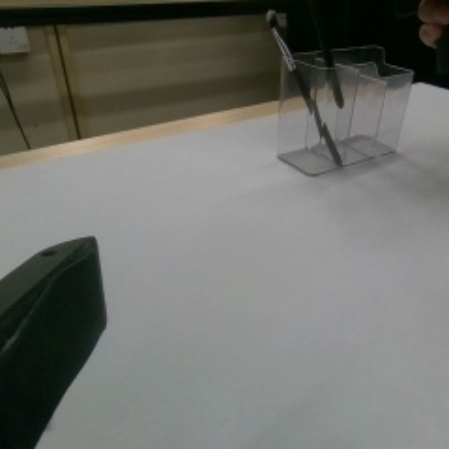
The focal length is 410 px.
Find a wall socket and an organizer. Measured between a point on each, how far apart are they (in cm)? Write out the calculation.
Wall socket: pixel (8, 40), depth ≈ 119.7 cm
Organizer: pixel (363, 118), depth ≈ 38.9 cm
Offset in the image plane ≈ 95.0 cm
Depth offset = 119.7 - 38.9 = 80.8 cm
Total distance = √(offset in the image plane² + depth offset²) = √(95.0² + 80.8²) = 124.7 cm
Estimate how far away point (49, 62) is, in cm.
129.8
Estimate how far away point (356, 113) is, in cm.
37.9
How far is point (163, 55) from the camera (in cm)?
150.8
